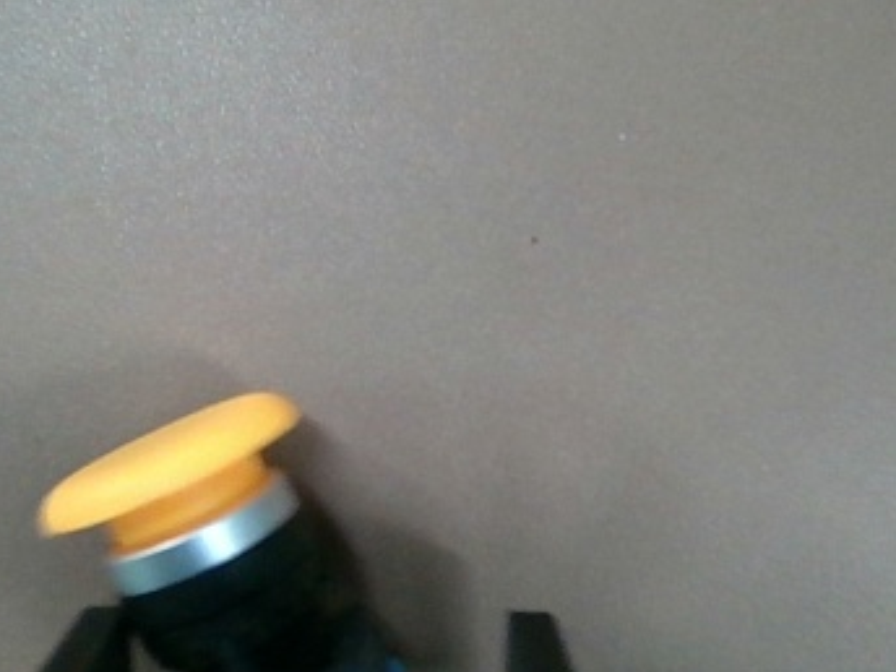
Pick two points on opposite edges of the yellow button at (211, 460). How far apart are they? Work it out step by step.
Physical size: about 3.6 cm
Opposite edges: (74, 530), (297, 418)
Size in pixels = sqrt((297 - 74)^2 + (530 - 418)^2) = 250 px
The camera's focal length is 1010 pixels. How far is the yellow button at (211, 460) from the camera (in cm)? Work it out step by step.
Distance from the camera = focal length * physical size / size in pixels = 1010 * 3.6 / 250 = 14.5 cm
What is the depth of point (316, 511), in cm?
16.9
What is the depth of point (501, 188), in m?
0.171
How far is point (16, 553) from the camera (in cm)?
16.7
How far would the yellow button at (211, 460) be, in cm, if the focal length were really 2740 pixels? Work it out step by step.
Distance from the camera = focal length * physical size / size in pixels = 2740 * 3.6 / 250 = 39.5 cm
